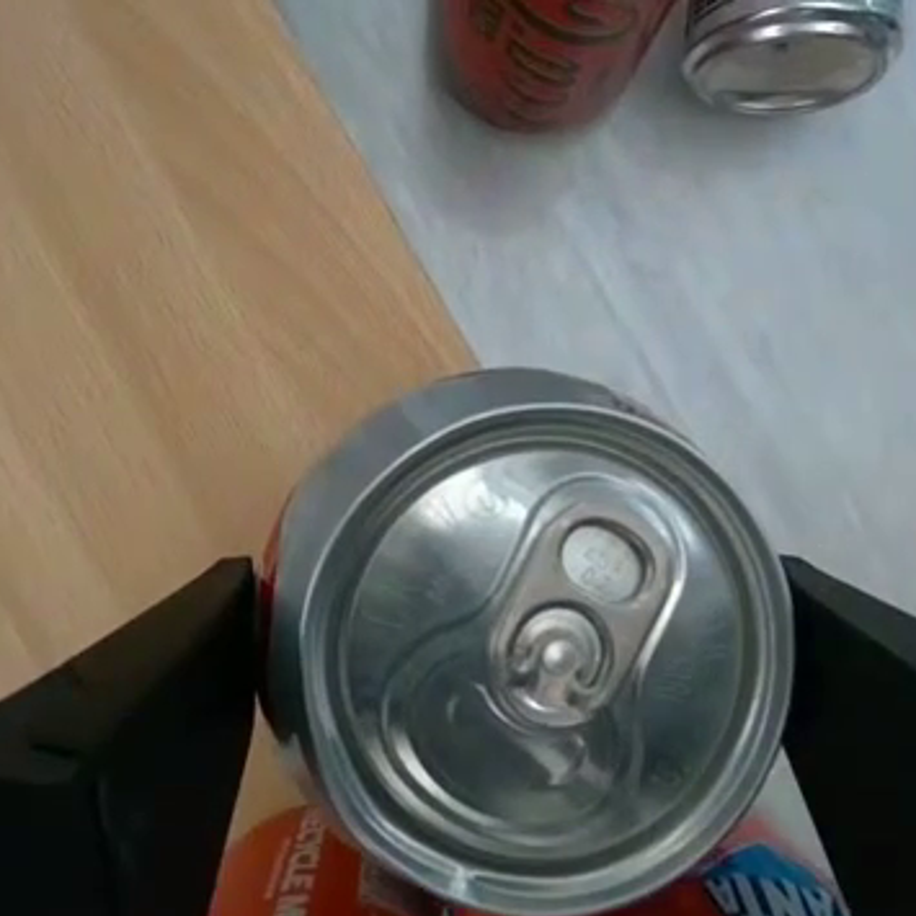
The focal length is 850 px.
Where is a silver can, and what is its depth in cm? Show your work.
Position in the image: (527, 589)
Endpoints: (331, 452), (718, 839)
Size in pixels = √((718 − 331)² + (839 − 452)²) = 547 px
Real size ≈ 5.7 cm
Depth = focal length × real size ÷ size in pixels = 850 × 5.7 ÷ 547 = 8.9 cm
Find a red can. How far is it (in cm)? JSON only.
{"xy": [543, 52], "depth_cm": 20.9}
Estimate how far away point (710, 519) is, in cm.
8.7
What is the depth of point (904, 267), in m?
0.256
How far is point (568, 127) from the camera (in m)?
0.253
